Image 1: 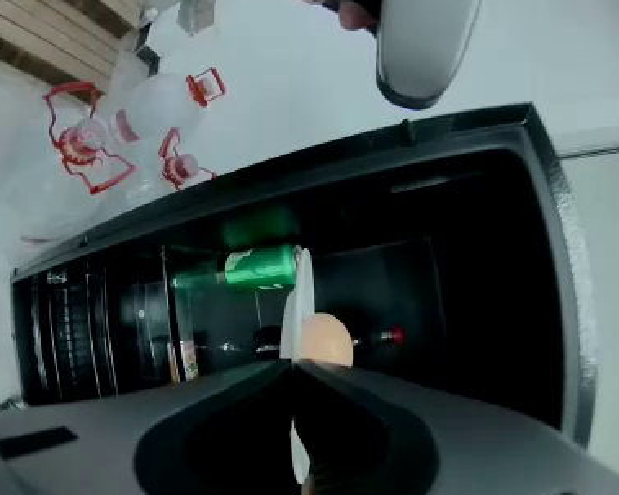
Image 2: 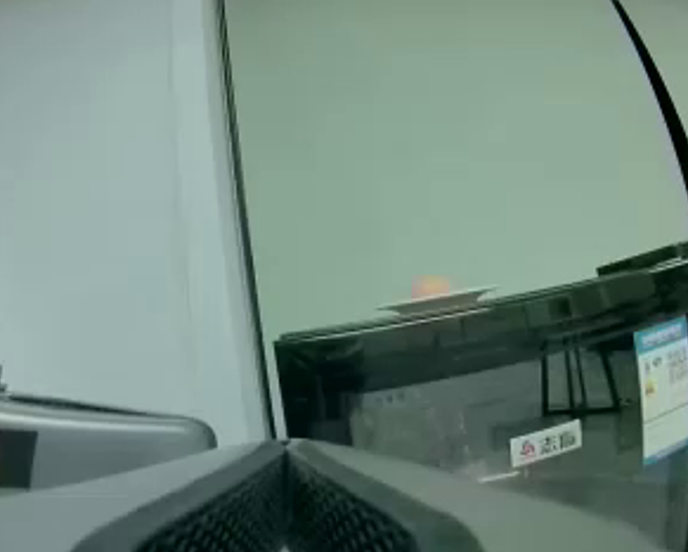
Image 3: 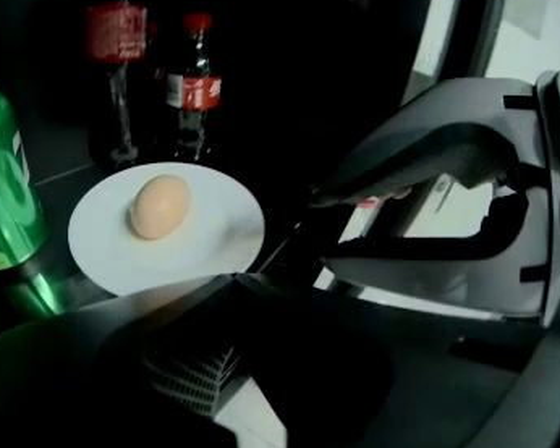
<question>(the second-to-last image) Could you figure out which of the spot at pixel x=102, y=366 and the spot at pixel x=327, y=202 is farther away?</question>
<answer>The spot at pixel x=327, y=202.</answer>
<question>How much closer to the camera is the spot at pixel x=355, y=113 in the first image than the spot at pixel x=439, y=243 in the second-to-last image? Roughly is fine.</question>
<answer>33 cm.</answer>
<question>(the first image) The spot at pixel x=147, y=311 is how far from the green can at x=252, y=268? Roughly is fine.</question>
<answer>About 41 cm.</answer>
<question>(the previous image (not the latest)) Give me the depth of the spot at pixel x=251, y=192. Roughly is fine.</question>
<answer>About 97 cm.</answer>
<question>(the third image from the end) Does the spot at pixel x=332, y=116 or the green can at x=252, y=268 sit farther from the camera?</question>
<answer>The spot at pixel x=332, y=116.</answer>
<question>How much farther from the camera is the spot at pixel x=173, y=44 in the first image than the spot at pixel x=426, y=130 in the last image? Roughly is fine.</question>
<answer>83 cm.</answer>
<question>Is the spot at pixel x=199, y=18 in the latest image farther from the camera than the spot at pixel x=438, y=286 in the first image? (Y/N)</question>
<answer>N.</answer>
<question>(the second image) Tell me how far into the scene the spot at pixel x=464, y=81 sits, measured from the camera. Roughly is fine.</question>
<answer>About 109 cm.</answer>
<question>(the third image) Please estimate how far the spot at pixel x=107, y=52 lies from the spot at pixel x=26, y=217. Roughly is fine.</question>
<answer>About 14 cm.</answer>
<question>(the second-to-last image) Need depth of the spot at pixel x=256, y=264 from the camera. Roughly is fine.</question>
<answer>About 95 cm.</answer>
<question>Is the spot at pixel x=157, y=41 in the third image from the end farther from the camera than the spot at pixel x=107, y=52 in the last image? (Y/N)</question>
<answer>Y.</answer>
